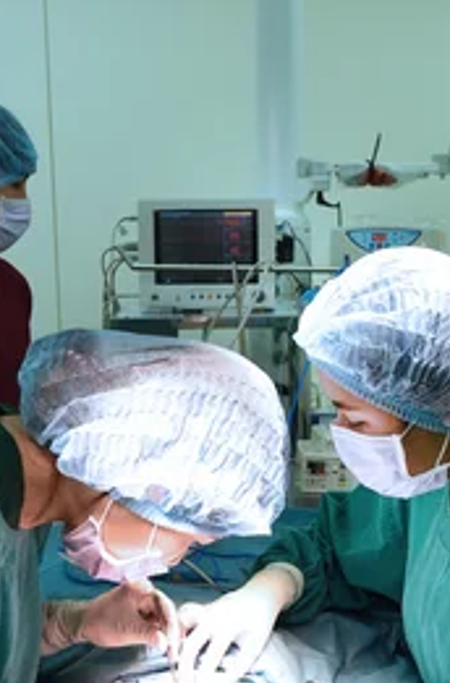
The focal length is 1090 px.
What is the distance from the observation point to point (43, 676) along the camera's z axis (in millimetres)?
1584

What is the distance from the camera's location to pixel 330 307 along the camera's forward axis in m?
1.37

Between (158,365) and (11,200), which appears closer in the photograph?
(158,365)

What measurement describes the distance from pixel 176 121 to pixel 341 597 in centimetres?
199

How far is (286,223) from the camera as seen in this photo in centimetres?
265

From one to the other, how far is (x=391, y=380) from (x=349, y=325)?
0.08 m

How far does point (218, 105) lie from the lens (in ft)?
11.2

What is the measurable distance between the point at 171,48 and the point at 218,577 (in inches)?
74.8

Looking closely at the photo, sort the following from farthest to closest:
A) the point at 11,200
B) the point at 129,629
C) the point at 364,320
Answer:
the point at 11,200 → the point at 129,629 → the point at 364,320

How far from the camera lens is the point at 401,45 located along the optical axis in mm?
3414

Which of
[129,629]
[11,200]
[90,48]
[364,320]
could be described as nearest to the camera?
[364,320]

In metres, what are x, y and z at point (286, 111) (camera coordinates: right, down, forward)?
(0.16, -0.58, 2.76)

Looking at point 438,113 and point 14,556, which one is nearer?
point 14,556

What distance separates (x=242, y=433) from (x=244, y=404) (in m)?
0.04

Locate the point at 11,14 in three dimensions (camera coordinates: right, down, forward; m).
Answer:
(-0.63, -0.97, 3.34)

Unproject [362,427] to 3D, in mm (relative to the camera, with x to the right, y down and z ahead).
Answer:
(180, 113, 1406)

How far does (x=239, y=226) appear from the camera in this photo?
2.43 metres

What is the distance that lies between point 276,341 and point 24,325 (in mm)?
579

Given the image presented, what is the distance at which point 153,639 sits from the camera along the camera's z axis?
1.61 metres

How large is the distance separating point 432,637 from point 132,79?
7.76 feet

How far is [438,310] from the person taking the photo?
129 cm

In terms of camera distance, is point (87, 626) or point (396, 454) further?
point (87, 626)

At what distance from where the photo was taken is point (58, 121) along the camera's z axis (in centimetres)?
339
